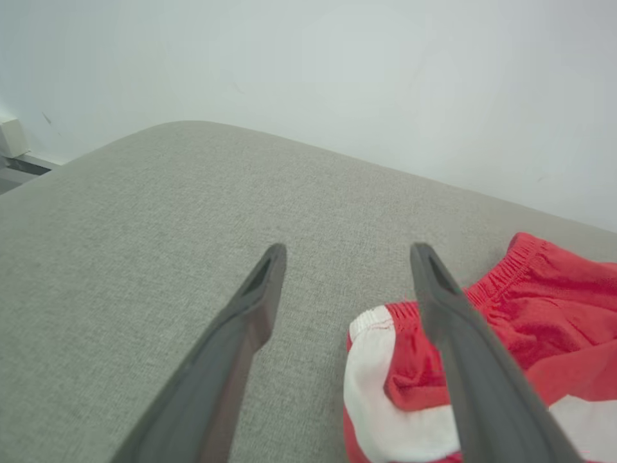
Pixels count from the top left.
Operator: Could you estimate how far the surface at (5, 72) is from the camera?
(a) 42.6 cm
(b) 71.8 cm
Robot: (b) 71.8 cm
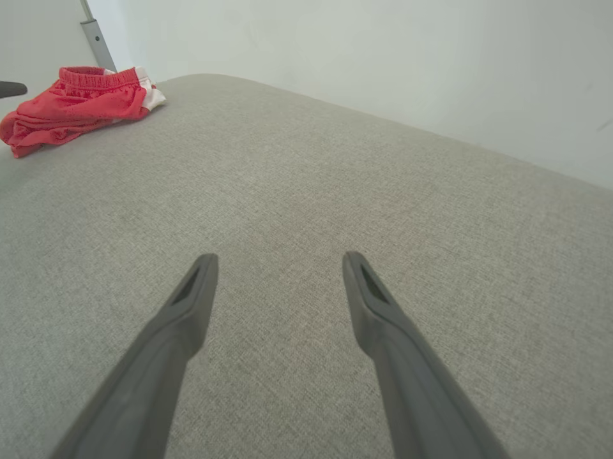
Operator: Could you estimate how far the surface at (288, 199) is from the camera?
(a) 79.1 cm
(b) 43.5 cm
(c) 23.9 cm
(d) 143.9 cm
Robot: (c) 23.9 cm
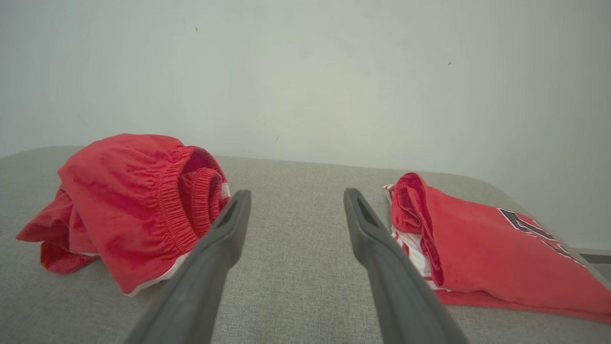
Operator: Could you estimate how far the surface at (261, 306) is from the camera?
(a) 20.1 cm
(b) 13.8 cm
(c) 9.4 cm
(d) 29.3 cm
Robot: (a) 20.1 cm
